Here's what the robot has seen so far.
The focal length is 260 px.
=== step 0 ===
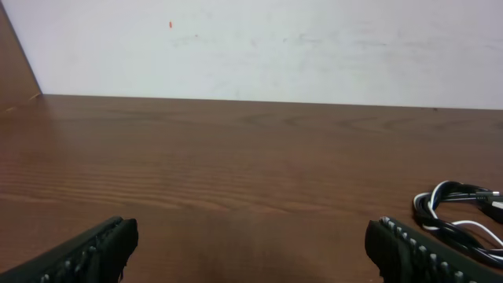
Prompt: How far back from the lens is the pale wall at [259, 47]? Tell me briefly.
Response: It's roughly 21.8 in from the lens.

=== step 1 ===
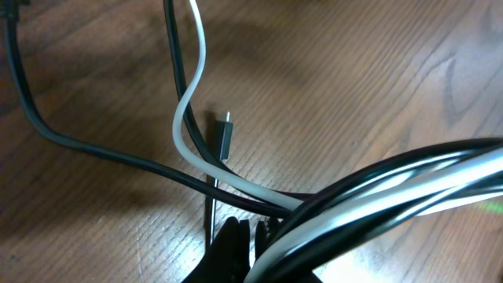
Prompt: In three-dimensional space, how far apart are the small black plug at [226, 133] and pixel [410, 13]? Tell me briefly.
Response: That's roughly 7.5 in.

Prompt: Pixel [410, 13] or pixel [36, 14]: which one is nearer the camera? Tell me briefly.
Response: Pixel [36, 14] is closer to the camera.

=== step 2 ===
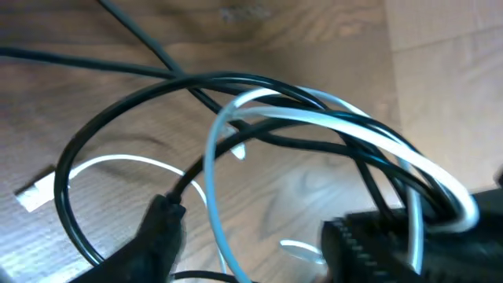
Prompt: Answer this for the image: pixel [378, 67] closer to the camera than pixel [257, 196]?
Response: No.

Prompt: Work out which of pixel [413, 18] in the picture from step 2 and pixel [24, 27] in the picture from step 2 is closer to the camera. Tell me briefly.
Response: Pixel [24, 27] in the picture from step 2 is the nearer one.

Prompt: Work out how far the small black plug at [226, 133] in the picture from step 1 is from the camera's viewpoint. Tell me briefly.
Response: I'd say 6.0 in.

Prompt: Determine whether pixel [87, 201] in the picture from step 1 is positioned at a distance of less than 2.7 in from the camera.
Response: No.

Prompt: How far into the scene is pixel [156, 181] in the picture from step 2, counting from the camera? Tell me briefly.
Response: 8.9 in or so.

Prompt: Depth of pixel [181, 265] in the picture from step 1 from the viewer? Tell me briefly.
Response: I'd estimate 5.8 in.

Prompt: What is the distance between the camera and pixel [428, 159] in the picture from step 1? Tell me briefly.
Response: Around 2.5 in.

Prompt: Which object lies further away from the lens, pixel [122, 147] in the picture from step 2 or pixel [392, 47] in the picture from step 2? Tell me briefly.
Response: That's pixel [392, 47] in the picture from step 2.

